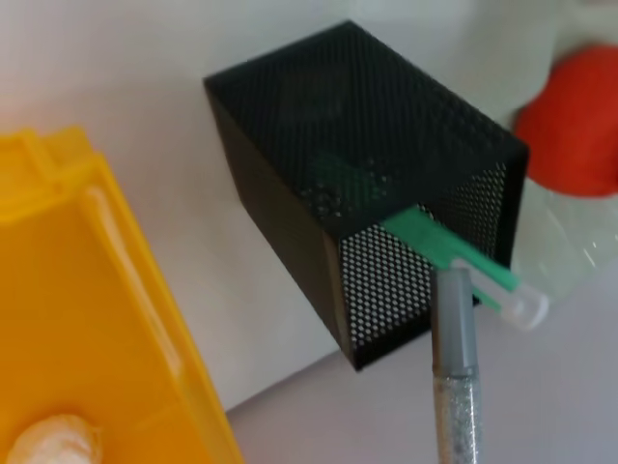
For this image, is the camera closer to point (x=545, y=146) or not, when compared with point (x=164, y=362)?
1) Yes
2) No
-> 2
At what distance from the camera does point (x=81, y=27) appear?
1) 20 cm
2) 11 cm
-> 1
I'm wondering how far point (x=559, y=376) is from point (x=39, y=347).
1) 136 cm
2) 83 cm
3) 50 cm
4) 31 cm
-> 4
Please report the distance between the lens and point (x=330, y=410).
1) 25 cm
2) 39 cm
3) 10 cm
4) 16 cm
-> 2
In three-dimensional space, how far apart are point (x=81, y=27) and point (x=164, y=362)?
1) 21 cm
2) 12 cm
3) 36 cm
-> 2
